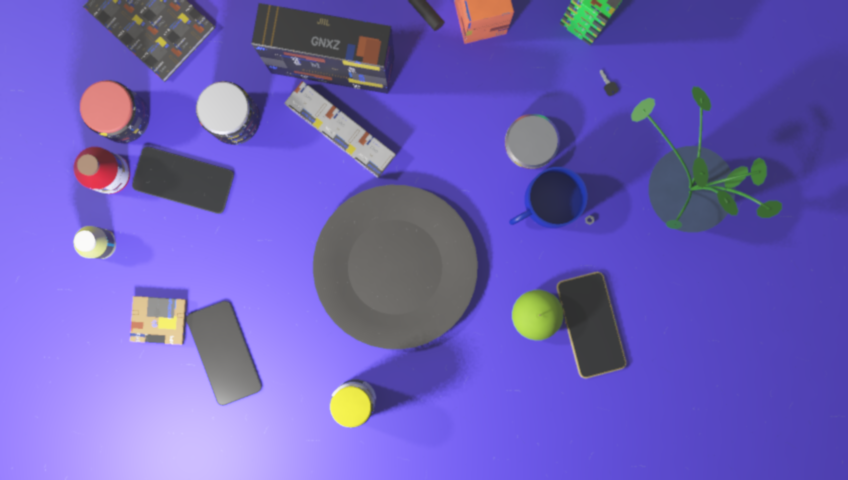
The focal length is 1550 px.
From where this photo was taken, how far away is the phone at (223, 353) in feet? Use a full sentence.
=> Relative to the camera, the phone at (223, 353) sits at a depth of 8.0 ft.
From where this photo was taken, how far away is the bottle at (94, 242) in feet? Use a full sentence.
=> Relative to the camera, the bottle at (94, 242) sits at a depth of 7.7 ft.
From where this photo was taken, how far away is the surface at (273, 126) in feet? Use a full sentence.
=> Relative to the camera, the surface at (273, 126) sits at a depth of 8.1 ft.
From where this photo was taken, how far away is the box at (158, 320) in feet? Use a full sentence.
=> Relative to the camera, the box at (158, 320) sits at a depth of 8.0 ft.
